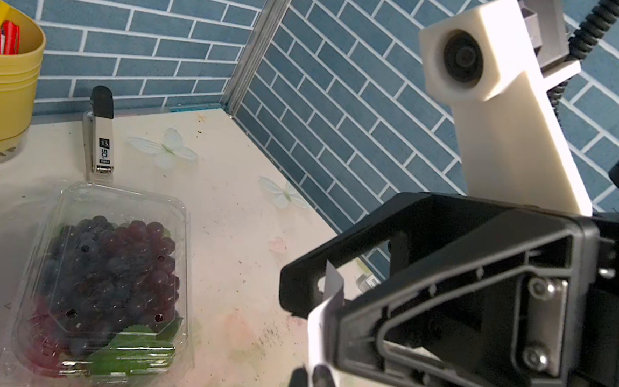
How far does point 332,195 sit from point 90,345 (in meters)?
0.551

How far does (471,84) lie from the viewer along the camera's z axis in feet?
0.412

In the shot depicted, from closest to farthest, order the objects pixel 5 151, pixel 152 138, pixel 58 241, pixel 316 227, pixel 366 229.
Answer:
1. pixel 366 229
2. pixel 58 241
3. pixel 5 151
4. pixel 152 138
5. pixel 316 227

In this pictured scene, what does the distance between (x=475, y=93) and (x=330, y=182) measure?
2.208ft

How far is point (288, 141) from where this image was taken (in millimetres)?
830

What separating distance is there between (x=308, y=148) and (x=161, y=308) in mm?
504

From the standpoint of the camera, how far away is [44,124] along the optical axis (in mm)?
527

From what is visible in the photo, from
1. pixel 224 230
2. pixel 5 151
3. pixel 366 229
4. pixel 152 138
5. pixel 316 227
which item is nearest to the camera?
pixel 366 229

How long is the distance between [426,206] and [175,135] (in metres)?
0.597

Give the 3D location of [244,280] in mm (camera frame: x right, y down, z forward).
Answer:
(-96, 117, 539)

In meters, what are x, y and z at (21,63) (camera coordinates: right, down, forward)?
(-0.312, -0.133, 0.385)

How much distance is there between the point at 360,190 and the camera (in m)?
0.764

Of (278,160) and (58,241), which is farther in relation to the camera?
(278,160)

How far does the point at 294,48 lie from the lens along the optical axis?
76.9 cm

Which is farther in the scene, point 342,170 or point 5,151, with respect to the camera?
point 342,170

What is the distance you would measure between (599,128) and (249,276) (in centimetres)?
56.9

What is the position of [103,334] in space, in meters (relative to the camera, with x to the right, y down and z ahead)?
(-0.179, 0.113, 0.325)

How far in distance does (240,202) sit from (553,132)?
1.857ft

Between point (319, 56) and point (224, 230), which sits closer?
point (224, 230)

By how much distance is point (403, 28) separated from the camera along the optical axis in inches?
25.48

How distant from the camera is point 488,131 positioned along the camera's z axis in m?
0.135

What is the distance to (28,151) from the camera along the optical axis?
484mm

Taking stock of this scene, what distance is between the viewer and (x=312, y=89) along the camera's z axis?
2.526 ft
